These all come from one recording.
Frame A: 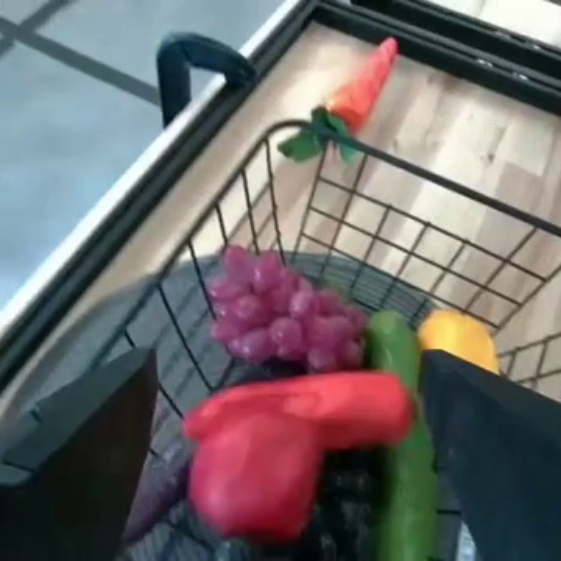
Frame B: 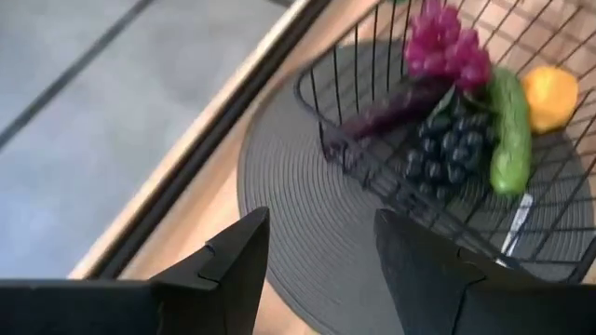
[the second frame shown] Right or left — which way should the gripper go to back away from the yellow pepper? left
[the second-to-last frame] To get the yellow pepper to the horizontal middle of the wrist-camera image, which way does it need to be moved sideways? left
